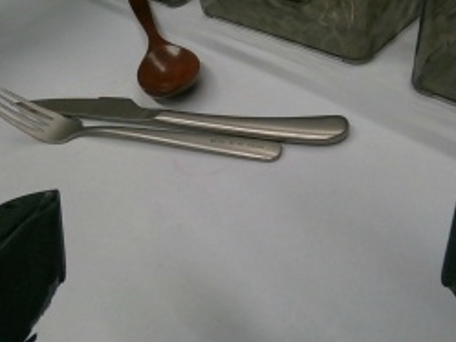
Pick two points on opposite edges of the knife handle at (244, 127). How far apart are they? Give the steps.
Actual size ≈ 9.6 cm
Opposite edges: (172, 125), (346, 130)
Apparent size = √((346 - 172)² + (130 - 125)²) = 174 px
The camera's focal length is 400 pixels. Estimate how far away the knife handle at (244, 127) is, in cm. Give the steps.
Depth = focal length · actual size / apparent size = 400 · 9.6 / 174 = 22.1 cm
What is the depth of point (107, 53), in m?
0.32
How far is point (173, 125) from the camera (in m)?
0.23
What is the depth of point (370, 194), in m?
0.17
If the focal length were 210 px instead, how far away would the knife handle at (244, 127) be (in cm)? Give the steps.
Depth = focal length · actual size / apparent size = 210 · 9.6 / 174 = 11.6 cm
